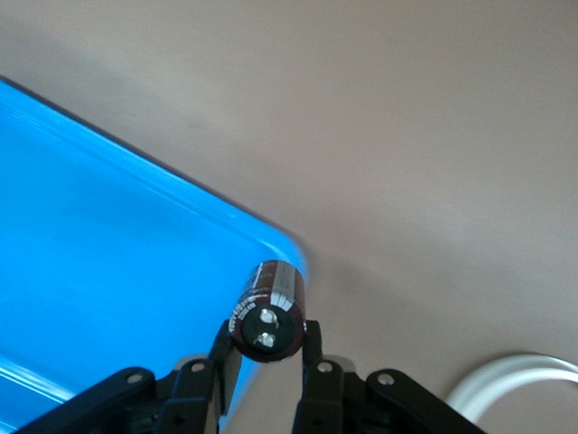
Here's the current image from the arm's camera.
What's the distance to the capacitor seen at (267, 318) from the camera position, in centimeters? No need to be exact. Roughly 14 centimeters from the viewpoint.
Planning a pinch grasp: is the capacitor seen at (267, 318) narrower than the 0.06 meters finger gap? Yes.
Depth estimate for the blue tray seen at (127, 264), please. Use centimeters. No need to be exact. Around 29 centimeters.
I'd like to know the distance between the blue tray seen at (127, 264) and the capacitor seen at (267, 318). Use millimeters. It comes to 201 millimeters.
